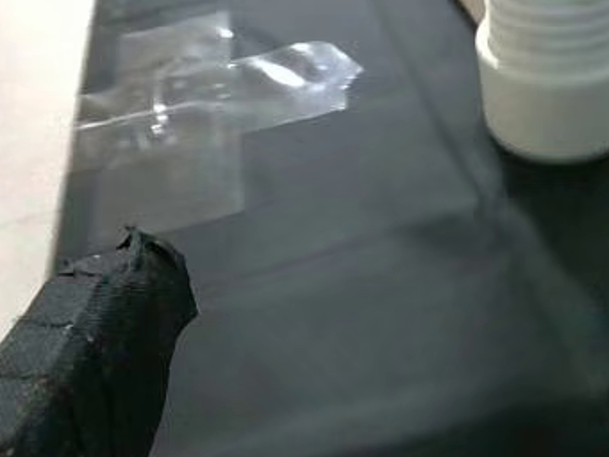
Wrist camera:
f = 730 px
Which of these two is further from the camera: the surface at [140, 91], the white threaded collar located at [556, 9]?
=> surface at [140, 91]
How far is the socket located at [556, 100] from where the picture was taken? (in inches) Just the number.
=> 8.7
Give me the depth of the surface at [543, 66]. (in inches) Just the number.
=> 8.7
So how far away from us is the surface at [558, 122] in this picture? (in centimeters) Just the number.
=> 22.7
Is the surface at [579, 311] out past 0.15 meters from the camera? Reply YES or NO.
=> YES
